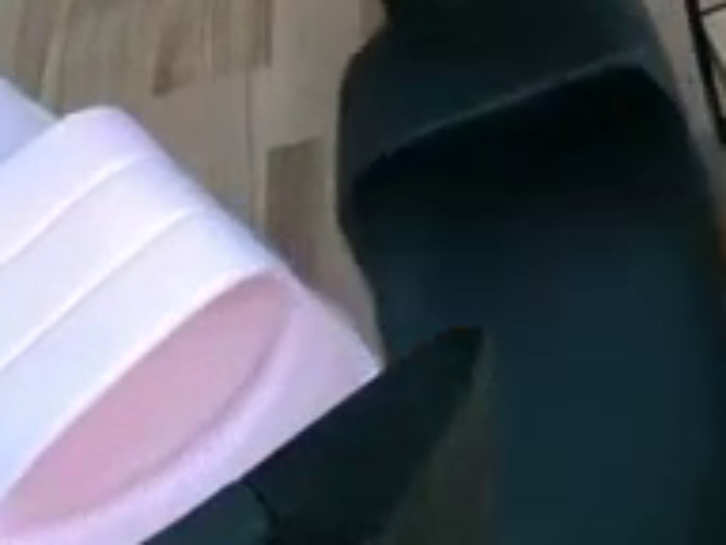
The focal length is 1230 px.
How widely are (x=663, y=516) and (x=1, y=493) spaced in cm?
15.2

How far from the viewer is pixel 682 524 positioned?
0.865 feet

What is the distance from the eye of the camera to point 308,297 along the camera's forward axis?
12.86 inches

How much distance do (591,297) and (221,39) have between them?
19.6 centimetres

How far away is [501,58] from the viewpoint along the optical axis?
0.30 metres

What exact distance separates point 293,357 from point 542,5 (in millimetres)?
109

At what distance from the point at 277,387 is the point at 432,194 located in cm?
6.2

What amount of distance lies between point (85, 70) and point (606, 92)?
231 millimetres

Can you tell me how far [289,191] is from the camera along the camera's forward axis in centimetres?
38.7

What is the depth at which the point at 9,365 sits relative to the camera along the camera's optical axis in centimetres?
31.1

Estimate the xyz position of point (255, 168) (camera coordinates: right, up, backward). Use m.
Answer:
(-0.032, 0.033, -0.398)

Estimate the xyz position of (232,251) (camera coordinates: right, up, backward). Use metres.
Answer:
(-0.030, 0.006, -0.314)

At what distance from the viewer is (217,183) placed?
1.307ft

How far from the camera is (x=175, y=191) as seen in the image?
1.063 feet

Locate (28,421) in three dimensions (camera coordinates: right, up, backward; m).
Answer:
(-0.075, -0.033, -0.305)

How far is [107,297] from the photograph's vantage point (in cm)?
31.1

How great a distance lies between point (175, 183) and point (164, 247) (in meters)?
0.02

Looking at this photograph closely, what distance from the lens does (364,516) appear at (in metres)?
0.07
